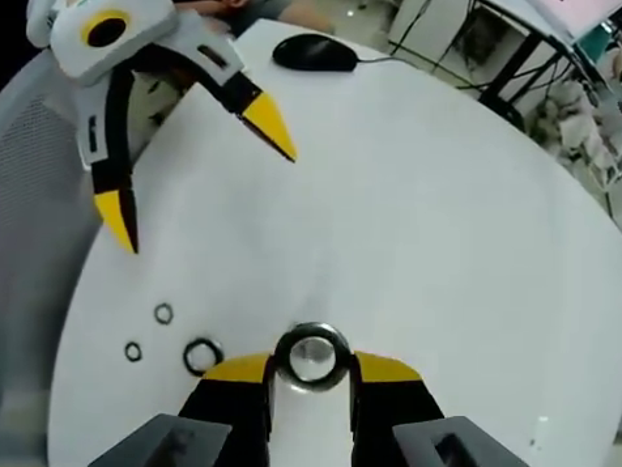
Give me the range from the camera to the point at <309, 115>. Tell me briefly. I'd say 288 mm.
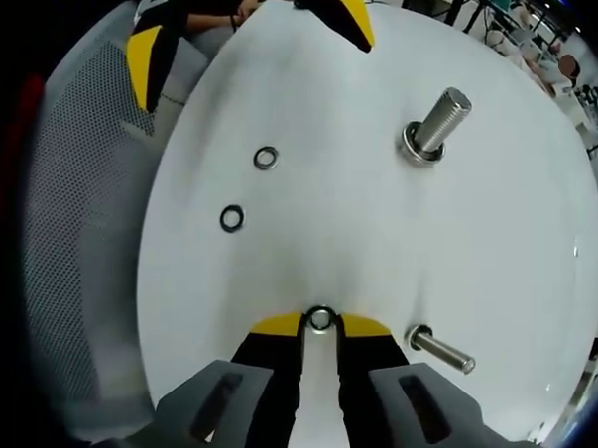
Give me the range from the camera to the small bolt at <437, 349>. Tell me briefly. I'd say 83 mm.
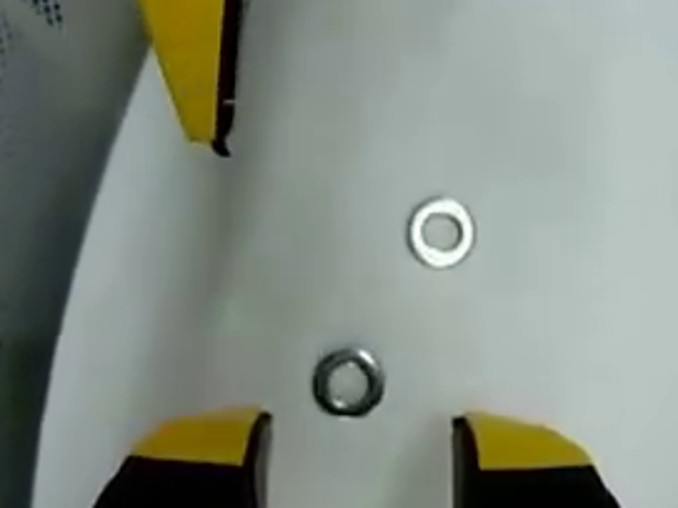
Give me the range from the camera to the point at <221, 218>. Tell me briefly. I'd say 152 mm.
